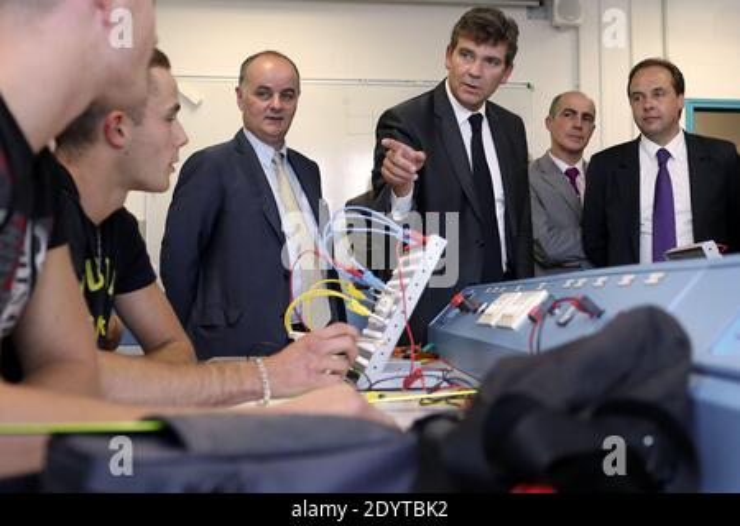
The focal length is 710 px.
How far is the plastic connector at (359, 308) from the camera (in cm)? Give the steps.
Endpoints: (347, 301), (370, 315)
Actual size ≈ 5.2 cm
Apparent size = √((370 - 347)² + (315 - 301)²) = 27 px
Distance = focal length × actual size / apparent size = 710 × 5.2 / 27 = 136.7 cm
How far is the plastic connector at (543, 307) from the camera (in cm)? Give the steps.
Endpoints: (530, 321), (555, 298)
Actual size ≈ 5.1 cm
Apparent size = √((555 - 530)² + (321 - 298)²) = 34 px
Distance = focal length × actual size / apparent size = 710 × 5.1 / 34 = 106.5 cm
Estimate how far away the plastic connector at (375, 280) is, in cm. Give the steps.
Endpoints: (361, 270), (387, 288)
Actual size ≈ 6.3 cm
Apparent size = √((387 - 361)² + (288 - 270)²) = 32 px
Distance = focal length × actual size / apparent size = 710 × 6.3 / 32 = 139.8 cm
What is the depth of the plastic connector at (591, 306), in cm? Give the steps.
Endpoints: (579, 299), (601, 316)
Actual size ≈ 3.6 cm
Apparent size = √((601 - 579)² + (316 - 299)²) = 28 px
Distance = focal length × actual size / apparent size = 710 × 3.6 / 28 = 91.3 cm
